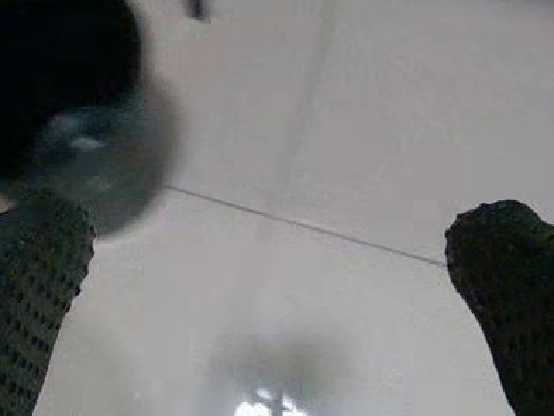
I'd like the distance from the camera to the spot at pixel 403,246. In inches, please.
I'd estimate 28.7 in.
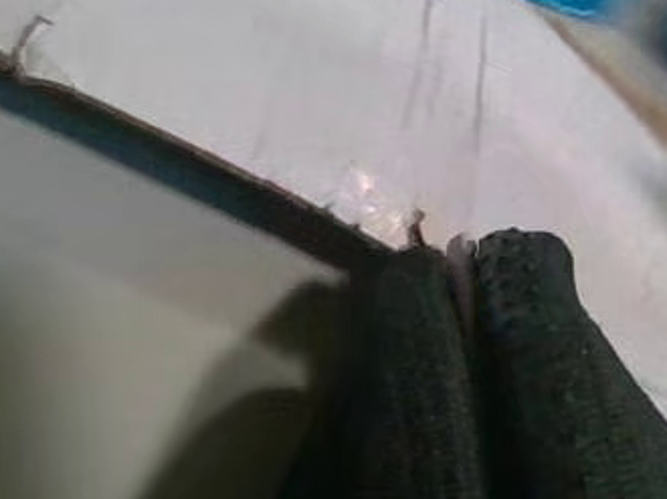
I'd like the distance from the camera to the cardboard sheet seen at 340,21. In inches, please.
I'd estimate 4.7 in.
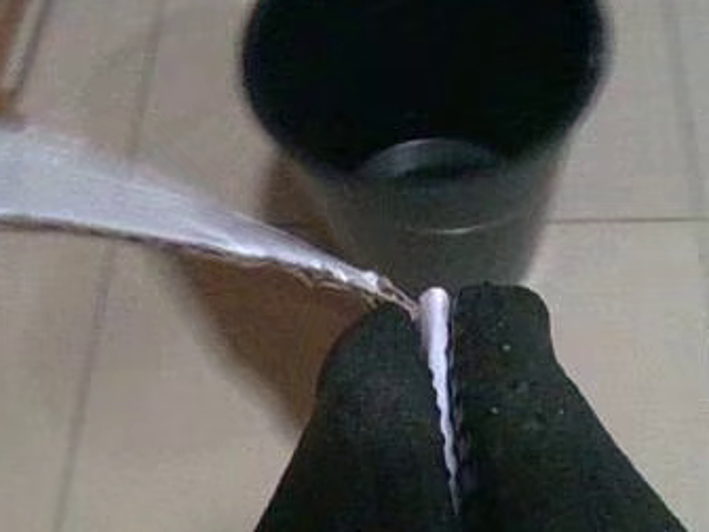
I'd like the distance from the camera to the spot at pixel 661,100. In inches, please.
I'd estimate 33.4 in.
